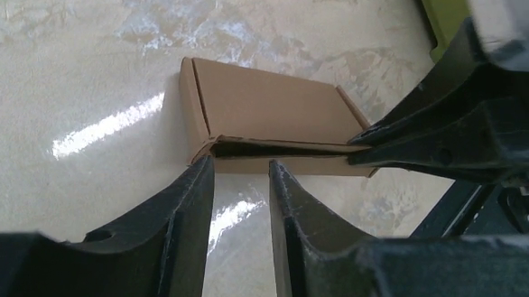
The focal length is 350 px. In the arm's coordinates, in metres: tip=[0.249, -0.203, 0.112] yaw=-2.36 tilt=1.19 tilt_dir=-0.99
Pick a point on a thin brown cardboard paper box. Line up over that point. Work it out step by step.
Thin brown cardboard paper box: at (249, 117)
Spot straight below the gripper: (179, 184)
Error right in the image ≈ 0.027 m
Error up in the image ≈ 0.037 m
Image right, in the arm's axes = (cos(yaw), sin(yaw)) = (cos(-2.36), sin(-2.36)) = (-0.710, -0.704)
Image up, in the arm's axes = (-sin(yaw), cos(yaw)) = (0.704, -0.710)
Move = error right * image right + error up * image up = 0.027 * (-0.710, -0.704) + 0.037 * (0.704, -0.710) = (0.007, -0.045) m
New position = tip + move = (0.249, -0.203) + (0.007, -0.045) = (0.256, -0.248) m
Distance to move = sqrt(0.007^2 + (-0.045)^2) = 0.046 m
Lined up to begin with (within 0.02 m)? 0.046 >= 0.02, so no
